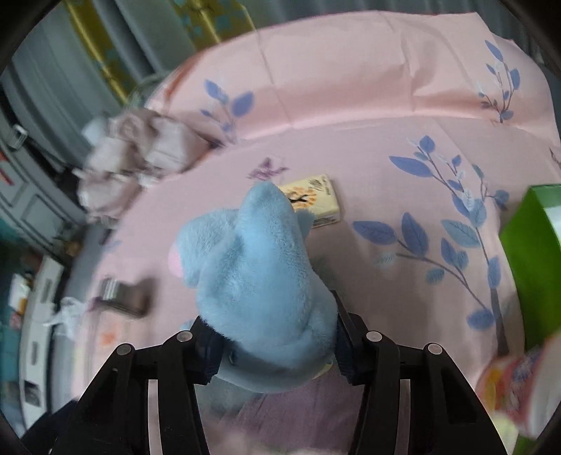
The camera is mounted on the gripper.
Query: distance camera point (169, 83)
I need it in centimetres. Tell me briefly.
Result: Estimated at 32.5 cm.
Query: is point (319, 290) further away than 19 cm from cam
(Y/N)
Result: N
Query: How far is point (282, 215) from me, looking through this camera (centimetres)? Answer in a sentence.
Result: That's 9.3 cm.
Query: ok so point (127, 181) and point (439, 103), which one is further away from the camera in this shot
Tell me briefly.
Result: Probably point (127, 181).
